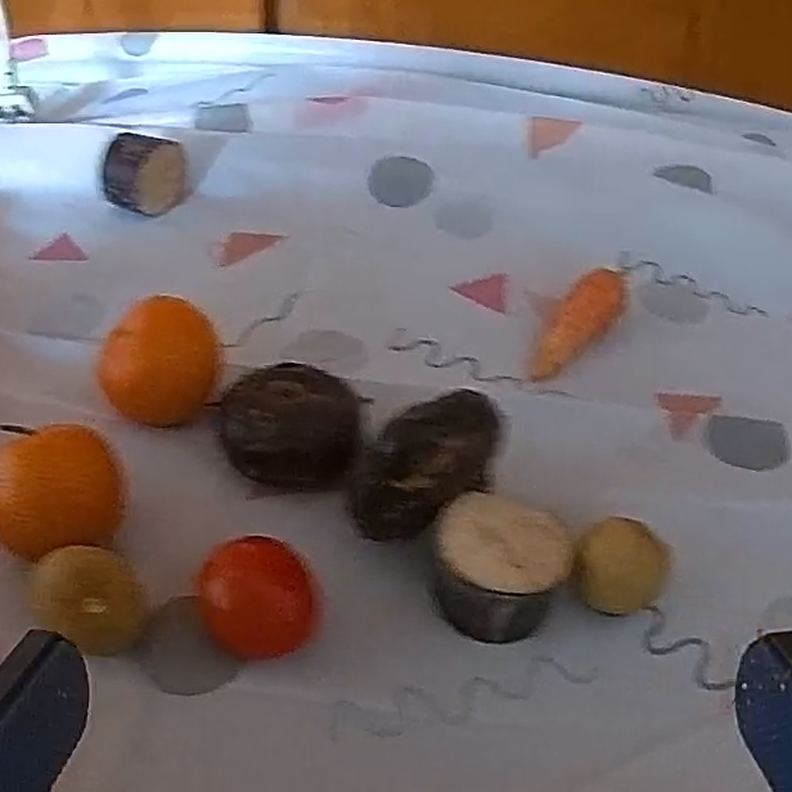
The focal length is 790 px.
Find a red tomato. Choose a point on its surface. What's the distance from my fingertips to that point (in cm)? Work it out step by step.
Where the fingertips would meet: pixel (414, 619), depth ~ 12.9 cm
Red tomato: pixel (256, 595), depth ~ 17.7 cm
Ahead = object depth - fingertip depth = 17.7 - 12.9 = 4.8 cm
Right of the fingertips ~ -3.6 cm
Down from the fingertips ~ 0.9 cm
Distance = sqrt(ahead**2 + right**2 + down**2) = sqrt(4.8**2 + (-3.6)**2 + 0.9**2) = 6.1 cm
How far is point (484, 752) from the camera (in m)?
0.169
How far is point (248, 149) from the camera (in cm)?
36.7
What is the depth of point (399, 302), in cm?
30.6
